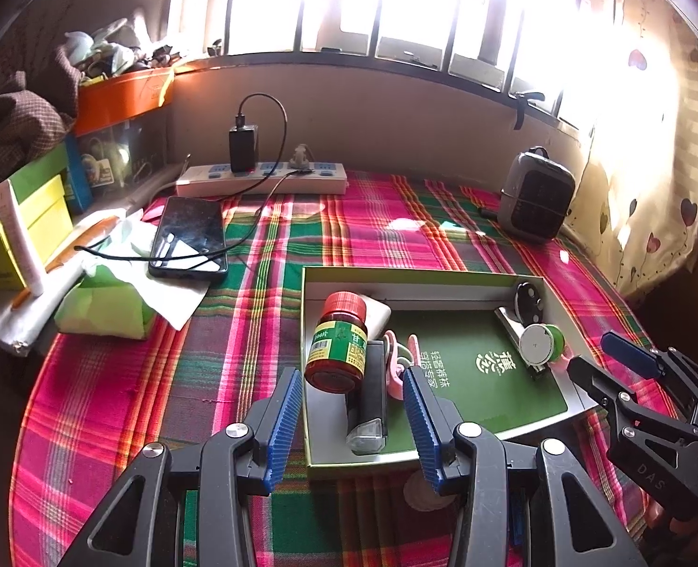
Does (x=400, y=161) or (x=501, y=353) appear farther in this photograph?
(x=400, y=161)

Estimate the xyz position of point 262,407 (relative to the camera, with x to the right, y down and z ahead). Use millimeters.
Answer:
(-29, 41, 89)

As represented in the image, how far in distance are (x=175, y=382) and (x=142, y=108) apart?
1.451 ft

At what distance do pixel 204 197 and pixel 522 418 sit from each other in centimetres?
45.1

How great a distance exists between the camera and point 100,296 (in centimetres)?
15.2

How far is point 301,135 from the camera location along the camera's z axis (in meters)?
0.497

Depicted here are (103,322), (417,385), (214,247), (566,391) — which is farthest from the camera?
(214,247)

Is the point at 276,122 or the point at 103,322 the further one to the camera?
the point at 276,122

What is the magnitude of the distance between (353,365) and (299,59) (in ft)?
1.741

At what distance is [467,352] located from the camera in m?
0.215

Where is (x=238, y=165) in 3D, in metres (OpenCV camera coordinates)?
(-0.160, -0.173, 0.380)

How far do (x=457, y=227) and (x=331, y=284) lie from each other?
0.765ft

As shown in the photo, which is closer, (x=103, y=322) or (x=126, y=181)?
(x=103, y=322)

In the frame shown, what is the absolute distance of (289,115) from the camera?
0.472m

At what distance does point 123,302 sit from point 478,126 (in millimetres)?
620

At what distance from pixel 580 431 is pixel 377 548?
7.41 inches

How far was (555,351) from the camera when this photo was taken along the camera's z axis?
0.648 feet

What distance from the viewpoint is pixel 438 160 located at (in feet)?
1.733

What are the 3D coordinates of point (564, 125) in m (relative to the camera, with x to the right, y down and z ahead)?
(0.487, -0.370, 0.454)

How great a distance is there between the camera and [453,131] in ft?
1.607

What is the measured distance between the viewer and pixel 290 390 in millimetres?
101

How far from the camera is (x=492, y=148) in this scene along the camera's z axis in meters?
0.507

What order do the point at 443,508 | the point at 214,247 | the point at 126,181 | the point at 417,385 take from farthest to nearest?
the point at 126,181 → the point at 214,247 → the point at 443,508 → the point at 417,385
